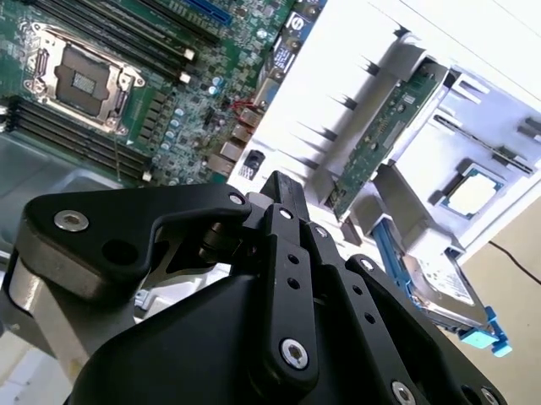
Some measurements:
**Question:** Give me the difference in range between pixel 32,79 and pixel 80,209, the first being farther. Tell me briefly.
**Answer:** About 24.2 centimetres.

**Question:** What's the camera's distance to pixel 226,62? Answer in a sentence.
**Answer:** It's about 30.9 centimetres away.

**Question:** Can you tell how far pixel 68,191 is from the camera? Answer in a sentence.
**Answer:** That's 33.1 centimetres.

**Question:** What's the as-the-crow-flies distance from pixel 226,62 to pixel 105,172? Tell me briefly.
**Answer:** roughly 18.1 centimetres

**Question:** Measure how far pixel 80,209 and pixel 178,104 are from each other. Answer in a sentence.
**Answer:** That's roughly 27.7 centimetres.

**Question:** What depth would a depth sensor at the camera report for pixel 105,172? Tell me briefly.
**Answer:** Around 36.7 centimetres.

